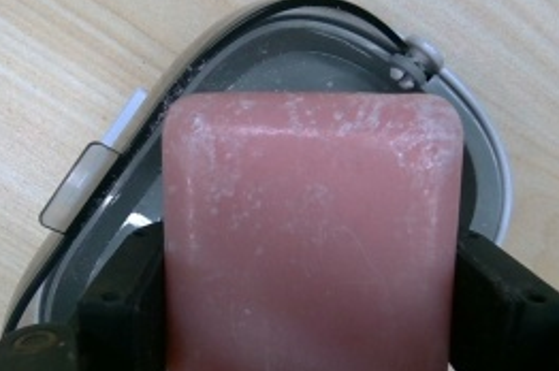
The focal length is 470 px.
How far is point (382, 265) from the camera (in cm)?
7.6
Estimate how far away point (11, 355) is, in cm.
6.5
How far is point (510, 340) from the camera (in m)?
0.070
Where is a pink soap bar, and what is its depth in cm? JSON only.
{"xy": [310, 178], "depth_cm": 7.4}
